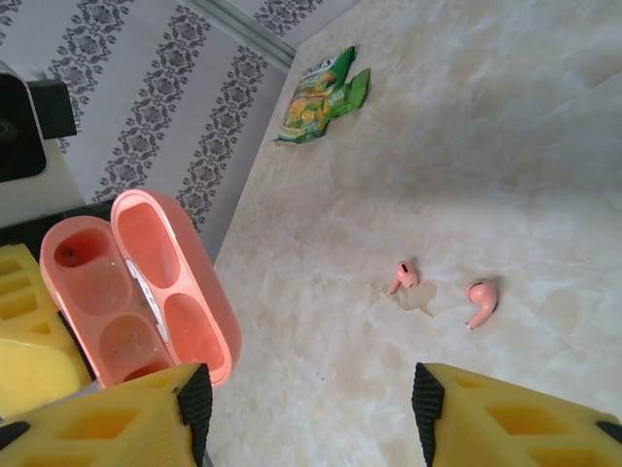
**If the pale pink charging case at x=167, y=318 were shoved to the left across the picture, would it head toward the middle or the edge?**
The edge

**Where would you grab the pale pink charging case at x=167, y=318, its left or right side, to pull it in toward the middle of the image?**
Right

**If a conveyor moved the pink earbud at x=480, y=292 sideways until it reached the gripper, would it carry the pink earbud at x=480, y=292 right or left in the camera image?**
Left

